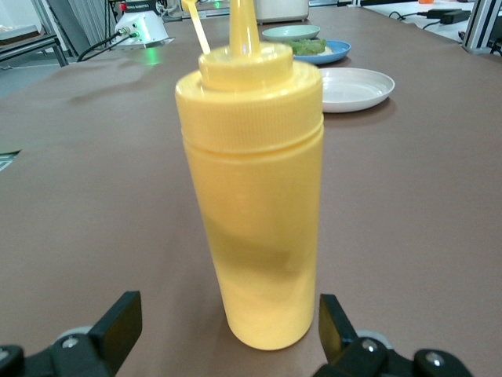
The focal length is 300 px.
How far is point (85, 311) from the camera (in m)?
0.231
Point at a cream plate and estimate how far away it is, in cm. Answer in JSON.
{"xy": [351, 89], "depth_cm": 55.9}
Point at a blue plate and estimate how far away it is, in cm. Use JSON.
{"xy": [340, 47], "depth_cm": 80.4}
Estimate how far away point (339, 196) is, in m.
0.317
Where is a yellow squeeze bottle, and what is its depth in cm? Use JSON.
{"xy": [249, 109], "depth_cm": 10.4}
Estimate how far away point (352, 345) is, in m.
0.105
